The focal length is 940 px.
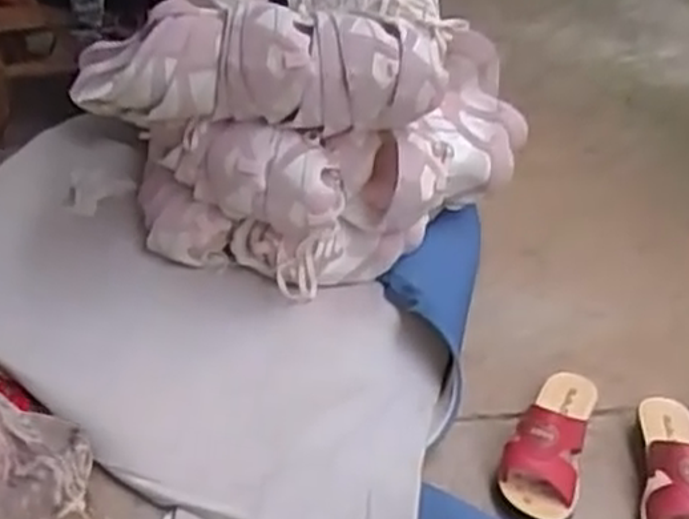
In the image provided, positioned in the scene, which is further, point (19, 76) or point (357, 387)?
point (19, 76)

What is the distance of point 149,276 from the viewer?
4.427 feet

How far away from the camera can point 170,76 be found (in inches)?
44.02

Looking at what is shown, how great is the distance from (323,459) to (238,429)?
0.13 meters

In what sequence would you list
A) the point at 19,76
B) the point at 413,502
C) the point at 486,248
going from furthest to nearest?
1. the point at 19,76
2. the point at 486,248
3. the point at 413,502

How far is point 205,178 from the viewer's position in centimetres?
120.0

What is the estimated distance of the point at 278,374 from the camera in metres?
1.19

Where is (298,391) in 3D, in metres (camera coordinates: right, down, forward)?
(-0.056, 0.161, 1.147)

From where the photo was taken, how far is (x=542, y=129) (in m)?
1.69

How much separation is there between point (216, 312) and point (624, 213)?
2.146ft

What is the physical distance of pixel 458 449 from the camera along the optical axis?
3.537 ft

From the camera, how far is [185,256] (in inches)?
50.37

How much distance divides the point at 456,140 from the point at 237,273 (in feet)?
1.14

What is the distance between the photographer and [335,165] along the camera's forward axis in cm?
119.3

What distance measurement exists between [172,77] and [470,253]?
462mm

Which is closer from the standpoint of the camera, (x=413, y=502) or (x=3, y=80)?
(x=413, y=502)

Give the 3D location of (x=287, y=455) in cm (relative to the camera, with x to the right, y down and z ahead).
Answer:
(-6.3, 22.0, 105.4)

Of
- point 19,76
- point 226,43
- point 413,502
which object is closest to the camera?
point 413,502

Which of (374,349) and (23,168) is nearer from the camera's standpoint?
(374,349)

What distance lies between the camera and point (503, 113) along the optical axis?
4.261ft

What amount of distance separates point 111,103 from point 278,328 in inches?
14.23

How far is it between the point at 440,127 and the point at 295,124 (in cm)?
20.8

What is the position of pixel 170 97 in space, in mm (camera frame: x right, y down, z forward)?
(-207, -193, 1127)
